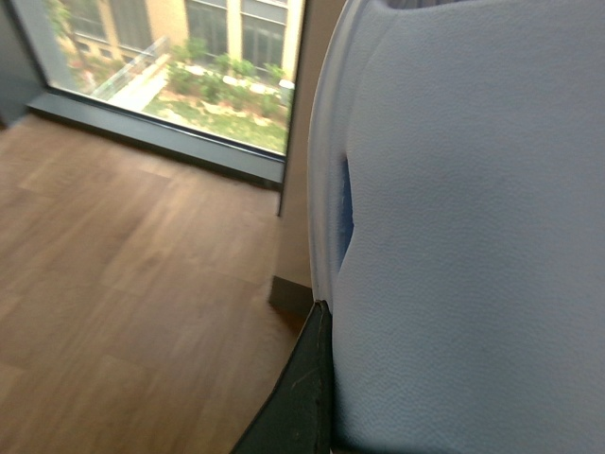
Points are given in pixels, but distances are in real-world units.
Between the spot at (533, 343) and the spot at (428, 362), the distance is 0.017 m.
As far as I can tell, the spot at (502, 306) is 0.061 m from the camera.
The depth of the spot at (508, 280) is 0.061 m.
